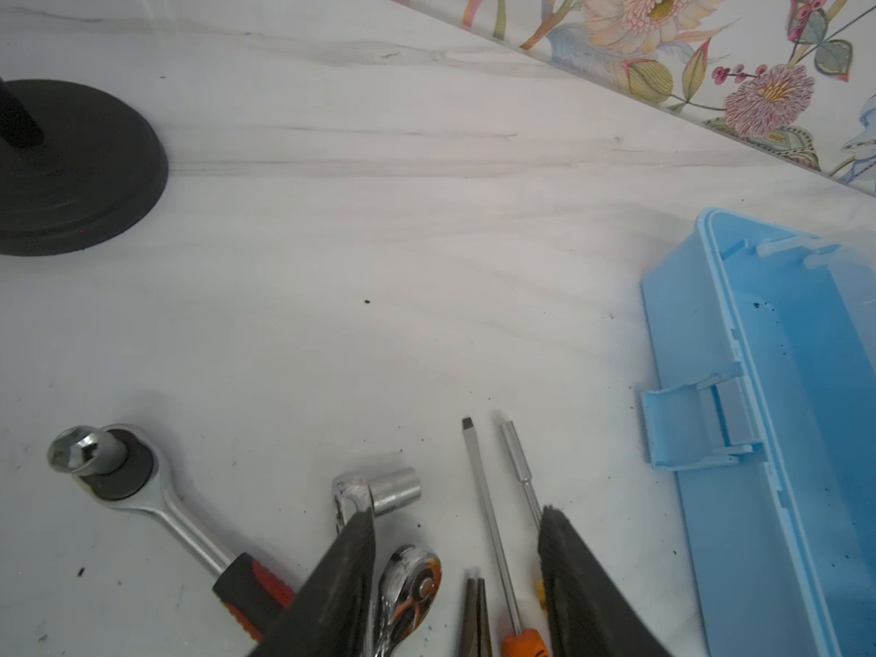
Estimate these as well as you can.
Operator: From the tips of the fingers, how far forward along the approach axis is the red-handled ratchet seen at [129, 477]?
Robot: 57 mm
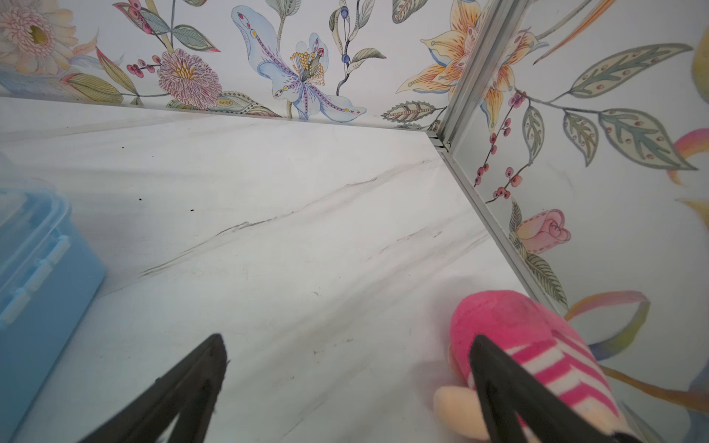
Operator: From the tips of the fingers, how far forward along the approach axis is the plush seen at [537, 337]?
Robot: 39 mm
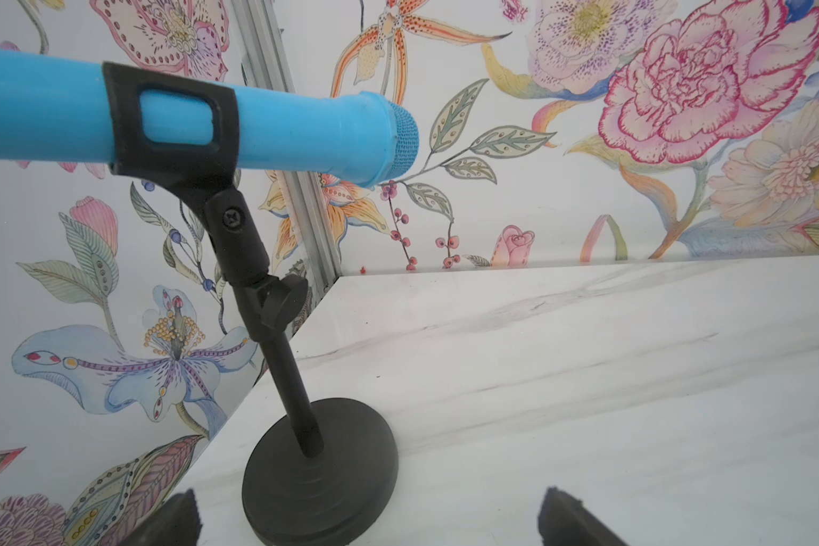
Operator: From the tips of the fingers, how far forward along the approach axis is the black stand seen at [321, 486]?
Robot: 100 mm
